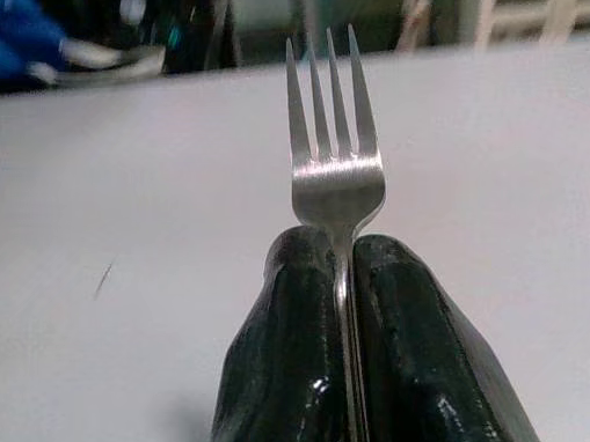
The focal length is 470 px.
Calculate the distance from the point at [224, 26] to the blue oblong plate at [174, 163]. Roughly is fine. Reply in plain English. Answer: The camera can't see the blue oblong plate from here.
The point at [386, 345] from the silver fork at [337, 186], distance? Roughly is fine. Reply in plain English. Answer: Close to 0.06 metres.
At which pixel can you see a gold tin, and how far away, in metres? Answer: I can't tell, because I don't see any gold tin.
